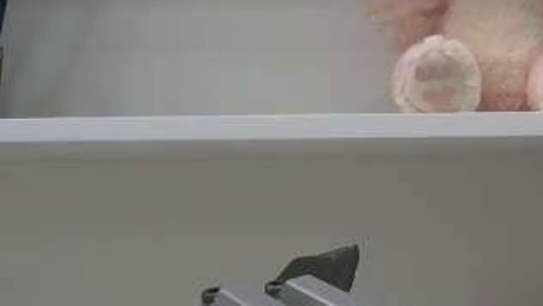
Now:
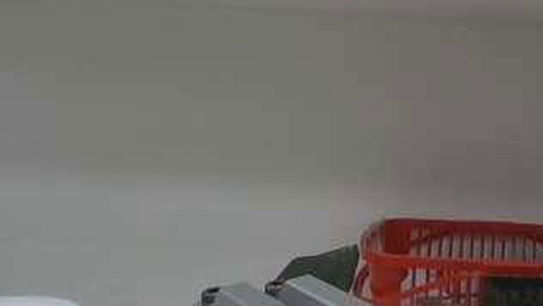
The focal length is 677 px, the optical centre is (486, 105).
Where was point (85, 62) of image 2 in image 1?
[176, 221]
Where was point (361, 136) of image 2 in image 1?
[442, 275]
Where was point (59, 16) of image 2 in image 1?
[152, 178]
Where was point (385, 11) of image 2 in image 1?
[459, 152]
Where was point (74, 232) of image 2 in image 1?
out of view
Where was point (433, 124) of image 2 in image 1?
[513, 258]
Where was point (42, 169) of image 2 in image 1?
out of view
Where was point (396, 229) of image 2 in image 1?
out of view
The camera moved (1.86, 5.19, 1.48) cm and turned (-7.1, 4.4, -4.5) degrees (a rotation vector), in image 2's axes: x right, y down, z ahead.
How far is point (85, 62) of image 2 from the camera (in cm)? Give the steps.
Same point in image 1: (176, 221)
Lens distortion: small
With the camera's turn undone = (176, 221) rotated by (7.1, -4.4, 4.5) degrees = (110, 112)
Shift in y = 112 - 62 = 50 px
Pixels from centre = 112 - 105 = 7 px
Depth = (focal length * move down - pixels from centre * move ahead) / shift = (677 * 5.19 - 7 * 1.48) / 50 = (3513.63 - 10.36) / 50 = 3503.27 / 50 = 70.1 cm
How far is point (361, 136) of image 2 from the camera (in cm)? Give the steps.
Same point in image 1: (442, 275)
Lens distortion: small
With the camera's turn undone = (442, 275) rotated by (7.1, -4.4, 4.5) degrees = (381, 183)
Shift in y = 183 - 136 = 47 px
Pixels from centre = 183 - 105 = 78 px
Depth = (focal length * move down - pixels from centre * move ahead) / shift = (677 * 5.19 - 78 * 1.48) / 47 = (3513.63 - 115.44) / 47 = 3398.19 / 47 = 72.3 cm
